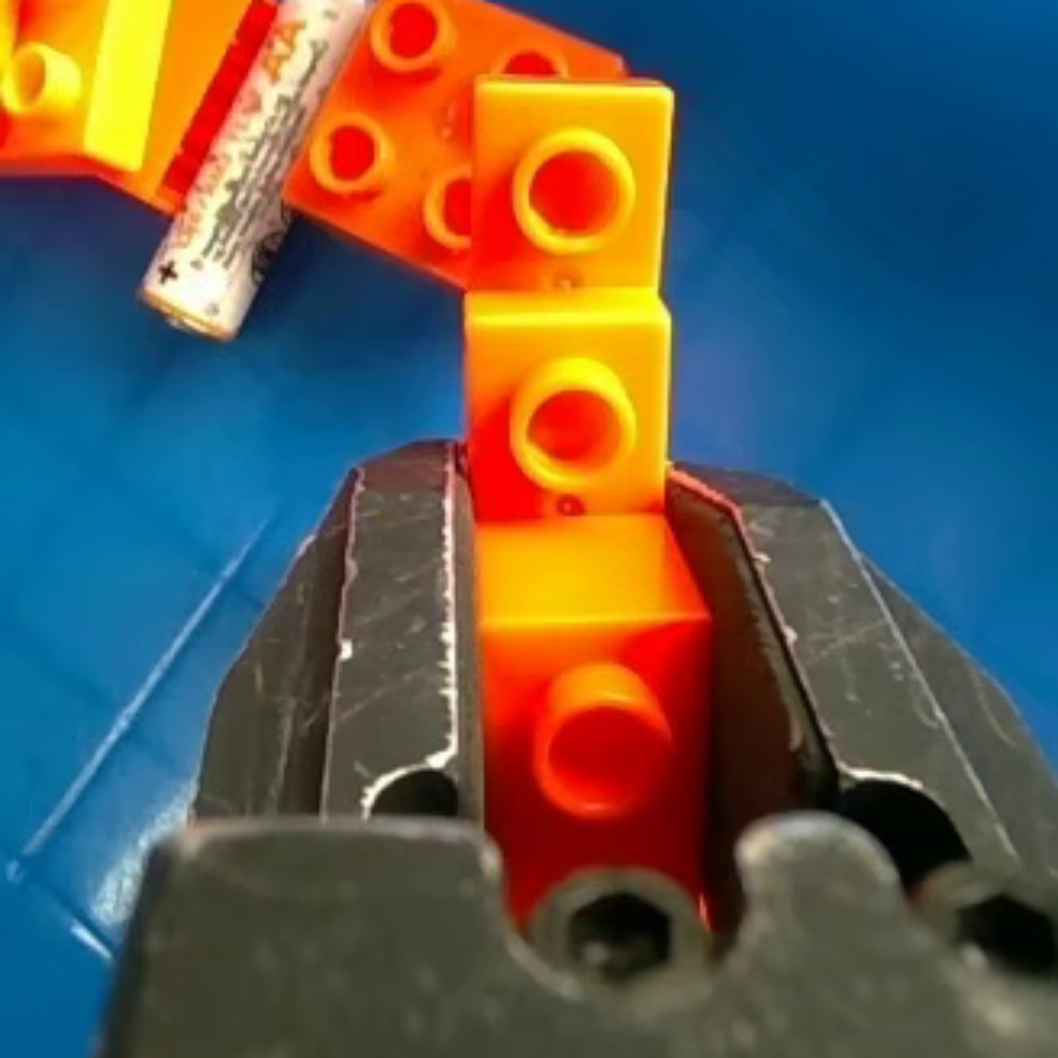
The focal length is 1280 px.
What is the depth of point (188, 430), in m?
0.166
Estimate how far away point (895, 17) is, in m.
0.147
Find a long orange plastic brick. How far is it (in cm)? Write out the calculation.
Position in the image: (379, 175)
Endpoints: (390, 249), (511, 13)
Span in pixels = sqrt((511 - 390)^2 + (249 - 13)^2) = 265 px
Physical span ≈ 2.9 cm
Depth = focal length * physical span / span in pixels = 1280 * 2.9 / 265 = 14.0 cm
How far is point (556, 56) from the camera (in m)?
0.140
